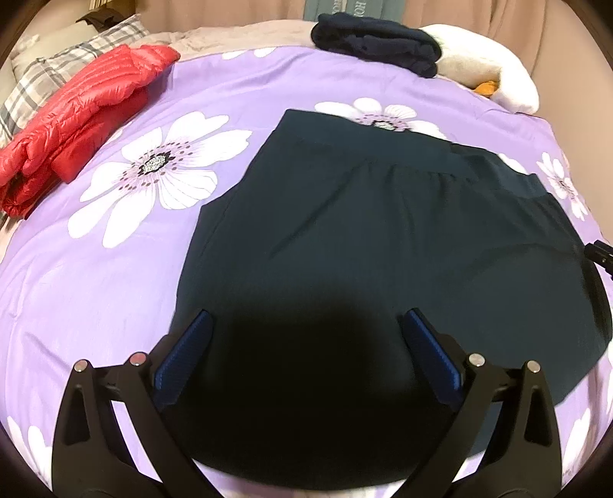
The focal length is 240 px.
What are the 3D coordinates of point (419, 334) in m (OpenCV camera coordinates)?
(0.052, 0.042, 0.094)

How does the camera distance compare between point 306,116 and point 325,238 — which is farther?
point 306,116

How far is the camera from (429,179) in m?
0.203

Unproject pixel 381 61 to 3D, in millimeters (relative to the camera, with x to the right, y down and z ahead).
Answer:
(172, -420, 402)

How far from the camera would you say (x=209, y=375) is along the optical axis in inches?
4.00

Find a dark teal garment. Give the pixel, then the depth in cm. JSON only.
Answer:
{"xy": [382, 230], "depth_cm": 16.6}

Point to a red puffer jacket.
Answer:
(76, 115)

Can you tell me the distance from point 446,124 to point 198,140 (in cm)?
45.2

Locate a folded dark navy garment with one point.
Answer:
(375,42)

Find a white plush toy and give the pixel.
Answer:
(486, 69)

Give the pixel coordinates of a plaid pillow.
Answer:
[57, 69]

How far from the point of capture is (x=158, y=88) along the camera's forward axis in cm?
39.3

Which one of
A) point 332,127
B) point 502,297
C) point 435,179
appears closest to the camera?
point 502,297

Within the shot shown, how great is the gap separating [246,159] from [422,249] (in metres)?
0.208

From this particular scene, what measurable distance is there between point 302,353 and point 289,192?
0.119 m

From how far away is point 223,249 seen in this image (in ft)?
0.474

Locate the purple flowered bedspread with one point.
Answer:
(95, 268)

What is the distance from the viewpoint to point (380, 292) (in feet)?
0.447

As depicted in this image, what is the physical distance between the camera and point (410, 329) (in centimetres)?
10.6

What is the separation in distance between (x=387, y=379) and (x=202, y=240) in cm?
14.3

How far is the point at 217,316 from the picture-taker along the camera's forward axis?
12.0 centimetres

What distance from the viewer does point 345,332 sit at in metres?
0.120

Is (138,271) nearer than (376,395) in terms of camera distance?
No
